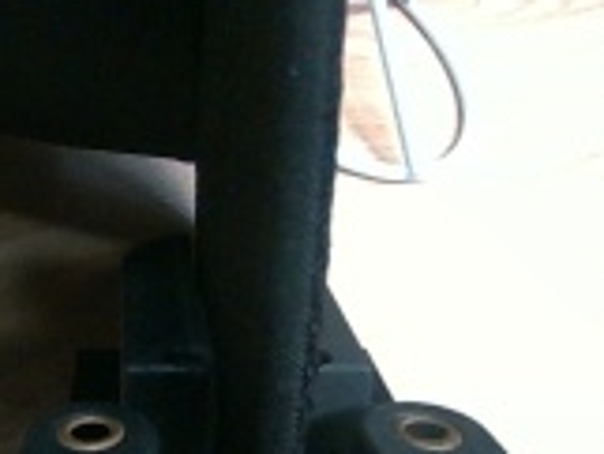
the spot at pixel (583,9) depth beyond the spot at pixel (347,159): 20cm
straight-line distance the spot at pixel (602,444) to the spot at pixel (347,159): 12cm
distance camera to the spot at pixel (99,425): 7cm
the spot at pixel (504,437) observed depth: 24cm
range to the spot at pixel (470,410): 24cm
